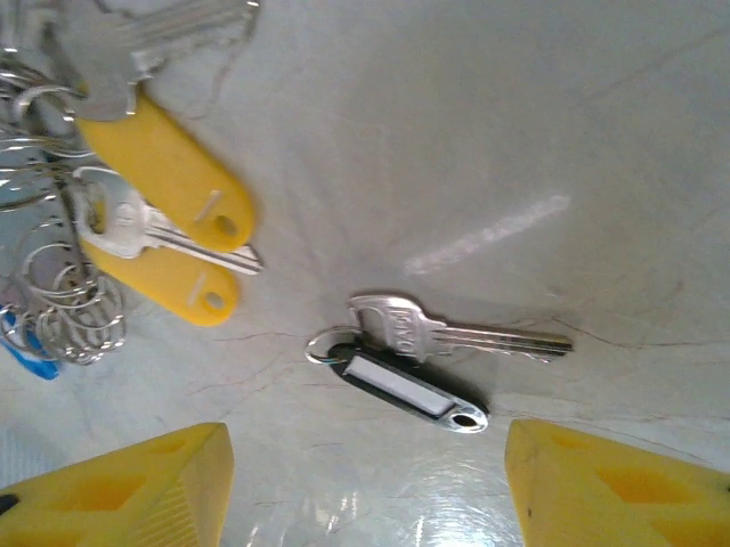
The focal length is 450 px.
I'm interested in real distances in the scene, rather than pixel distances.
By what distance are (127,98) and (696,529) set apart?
0.123m

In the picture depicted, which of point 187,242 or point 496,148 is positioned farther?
point 187,242

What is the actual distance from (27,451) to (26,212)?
0.310 m

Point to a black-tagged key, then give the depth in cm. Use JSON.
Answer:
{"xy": [446, 333], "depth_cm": 11.1}

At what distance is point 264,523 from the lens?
263mm

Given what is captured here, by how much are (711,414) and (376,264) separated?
8.2cm

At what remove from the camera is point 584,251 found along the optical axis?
0.085 meters

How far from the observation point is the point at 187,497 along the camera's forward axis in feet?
0.240

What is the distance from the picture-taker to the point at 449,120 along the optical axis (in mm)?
78

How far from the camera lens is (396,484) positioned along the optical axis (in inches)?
6.81

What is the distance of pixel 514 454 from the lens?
8.7 centimetres

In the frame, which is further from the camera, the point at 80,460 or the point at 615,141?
the point at 80,460

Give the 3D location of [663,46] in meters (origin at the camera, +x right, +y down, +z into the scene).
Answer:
(0.042, -0.032, 0.061)

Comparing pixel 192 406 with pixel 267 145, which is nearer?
pixel 267 145

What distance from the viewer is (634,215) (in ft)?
0.254

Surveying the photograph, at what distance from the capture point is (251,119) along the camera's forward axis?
9.1 centimetres

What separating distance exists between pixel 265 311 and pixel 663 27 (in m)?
0.107

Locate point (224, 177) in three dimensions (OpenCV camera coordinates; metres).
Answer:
(-0.030, -0.022, 0.101)
